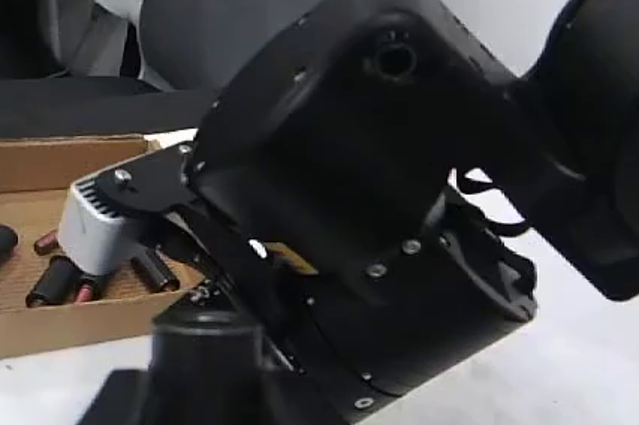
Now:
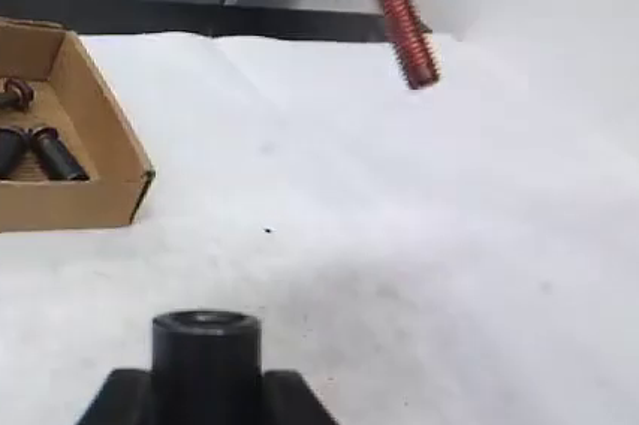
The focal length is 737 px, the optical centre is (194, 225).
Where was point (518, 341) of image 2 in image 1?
[622, 414]
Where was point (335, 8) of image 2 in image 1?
hidden
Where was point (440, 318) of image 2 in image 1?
[537, 394]
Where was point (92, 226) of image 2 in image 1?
hidden
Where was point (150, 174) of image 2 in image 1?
hidden
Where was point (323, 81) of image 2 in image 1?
hidden
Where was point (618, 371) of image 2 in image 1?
out of view
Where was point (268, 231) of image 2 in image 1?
hidden
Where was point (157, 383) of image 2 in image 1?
on the gripper
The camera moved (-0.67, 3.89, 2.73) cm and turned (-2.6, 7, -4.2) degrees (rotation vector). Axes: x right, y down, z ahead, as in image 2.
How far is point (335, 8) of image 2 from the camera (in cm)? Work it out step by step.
Match in image 1: hidden, so can't triangulate
Estimated depth ~ 103.0 cm
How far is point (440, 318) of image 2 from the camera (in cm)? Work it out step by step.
Match in image 1: (537, 394)
Lens distortion: small
With the camera's turn undone = (537, 394) rotated by (2.6, -7, 4.2) degrees = (419, 372)
Parallax in y = 372 - 318 = 54 px
Pixels from centre = 372 - 225 = 147 px
Depth = (focal length * move down - pixels from centre * move ahead) / parallax = (737 * 3.89 - 147 * 2.73) / 54 = (2866.93 - 401.31) / 54 = 2465.62 / 54 = 45.7 cm
